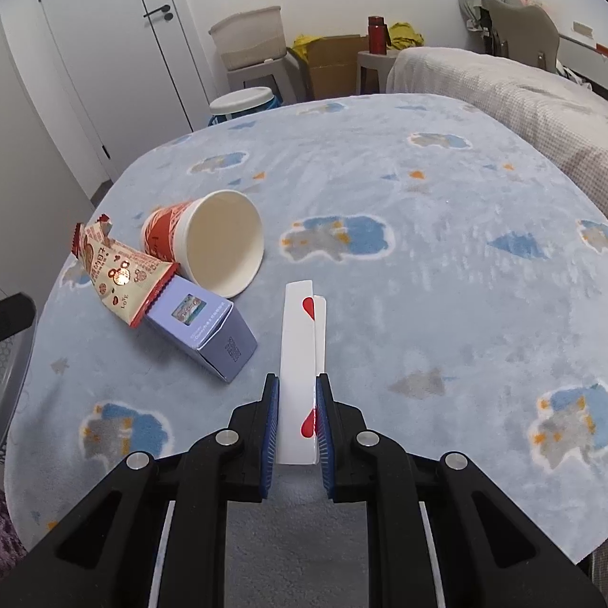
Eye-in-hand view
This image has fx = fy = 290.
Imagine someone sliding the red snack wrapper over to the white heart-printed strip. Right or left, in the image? Right
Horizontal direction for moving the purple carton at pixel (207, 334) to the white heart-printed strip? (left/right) Right
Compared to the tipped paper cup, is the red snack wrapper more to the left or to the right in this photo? Left
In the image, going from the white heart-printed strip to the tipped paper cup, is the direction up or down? Up
